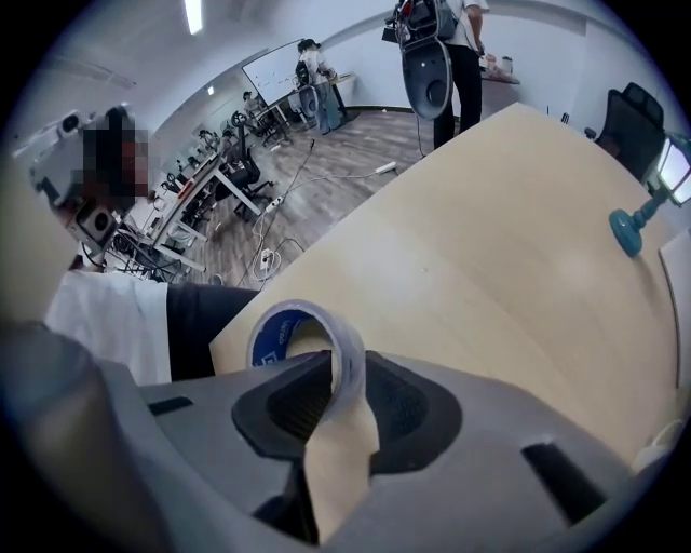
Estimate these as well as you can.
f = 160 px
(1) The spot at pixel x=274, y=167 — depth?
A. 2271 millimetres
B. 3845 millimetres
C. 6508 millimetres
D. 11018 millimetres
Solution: A
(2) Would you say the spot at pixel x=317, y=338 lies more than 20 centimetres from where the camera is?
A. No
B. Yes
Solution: A
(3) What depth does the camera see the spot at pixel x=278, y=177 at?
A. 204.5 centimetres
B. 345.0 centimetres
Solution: A
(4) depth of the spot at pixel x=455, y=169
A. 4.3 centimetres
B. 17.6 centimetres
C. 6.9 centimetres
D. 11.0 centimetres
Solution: B
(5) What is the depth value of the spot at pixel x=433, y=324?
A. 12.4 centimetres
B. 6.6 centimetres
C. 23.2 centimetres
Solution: A
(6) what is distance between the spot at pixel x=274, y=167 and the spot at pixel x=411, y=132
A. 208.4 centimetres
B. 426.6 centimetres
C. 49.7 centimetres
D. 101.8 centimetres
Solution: A
